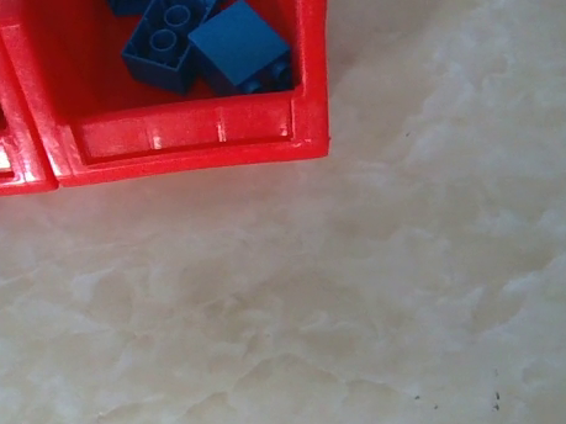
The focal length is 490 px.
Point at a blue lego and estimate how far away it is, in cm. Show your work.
Location: (242, 56)
Opposite edges: (208, 82), (278, 35)
Apparent size = sqrt((278 - 208)**2 + (82 - 35)**2) = 84 px
True size ~ 4.0 cm
Distance = focal length * true size / apparent size = 490 * 4.0 / 84 = 23.3 cm
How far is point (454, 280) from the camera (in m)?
0.214
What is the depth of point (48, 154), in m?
0.204
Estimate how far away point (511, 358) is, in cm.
20.2
